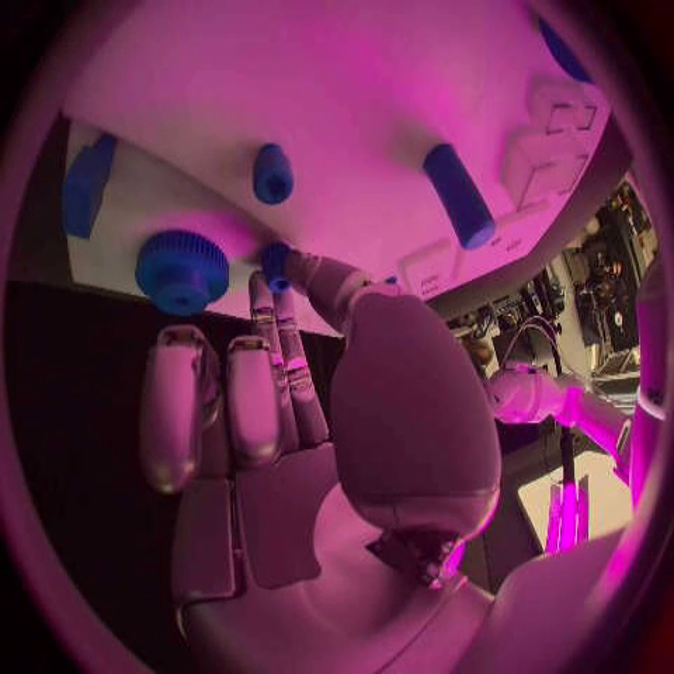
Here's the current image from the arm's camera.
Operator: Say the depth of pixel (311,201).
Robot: 81 mm.
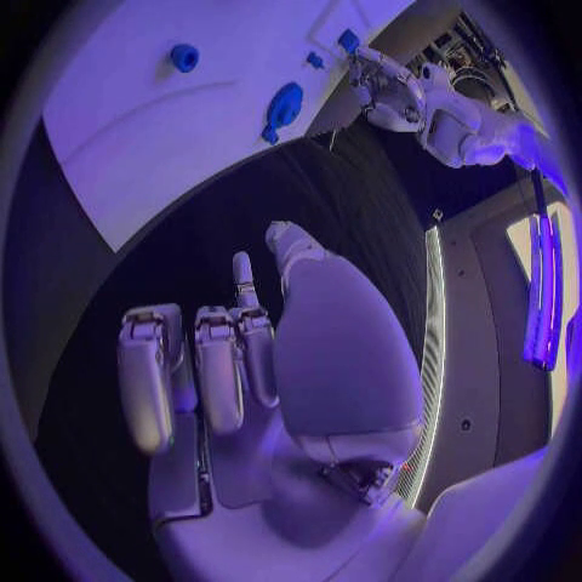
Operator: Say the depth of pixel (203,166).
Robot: 163 mm.
